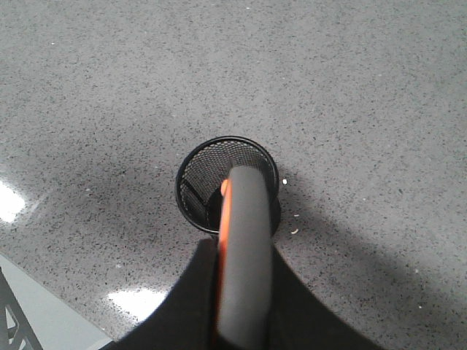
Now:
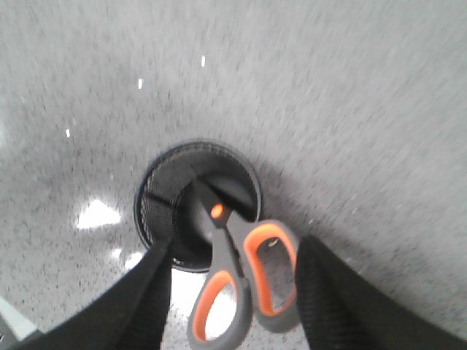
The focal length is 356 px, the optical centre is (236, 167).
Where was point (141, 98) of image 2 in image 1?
[175, 127]
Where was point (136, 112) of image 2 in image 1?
[172, 136]
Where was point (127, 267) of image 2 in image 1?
[167, 262]
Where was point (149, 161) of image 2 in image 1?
hidden
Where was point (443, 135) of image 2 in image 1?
[432, 132]
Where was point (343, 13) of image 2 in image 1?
[335, 49]
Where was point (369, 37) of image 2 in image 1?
[359, 64]
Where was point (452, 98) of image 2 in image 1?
[435, 104]
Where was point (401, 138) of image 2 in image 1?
[396, 137]
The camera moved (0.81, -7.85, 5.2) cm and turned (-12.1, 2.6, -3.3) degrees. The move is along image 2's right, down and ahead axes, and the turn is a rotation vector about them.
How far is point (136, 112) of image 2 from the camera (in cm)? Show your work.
In image 1: (172, 136)
Lens distortion: small
Without the rotation = (172, 136) rotated by (12.1, -2.6, 3.3) degrees = (156, 53)
Disparity in y = 53 - 112 = -59 px
Pixels from centre = 53 - 167 = -114 px
Depth = (focal length * move down - pixels from centre * move ahead) / disparity = (356 * (-7.85) - (-114) * 5.2) / (-59) = (-2794.6 - (-592.8)) / (-59) = -2201.8 / (-59) = 37.3 cm
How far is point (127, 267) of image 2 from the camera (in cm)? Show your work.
In image 1: (167, 262)
Lens distortion: small
Without the rotation = (167, 262) rotated by (12.1, -2.6, 3.3) degrees = (149, 181)
Disparity in y = 181 - 267 = -86 px
Pixels from centre = 181 - 167 = 14 px
Depth = (focal length * move down - pixels from centre * move ahead) / disparity = (356 * (-7.85) - 14 * 5.2) / (-86) = (-2794.6 - 72.8) / (-86) = -2867.4 / (-86) = 33.3 cm
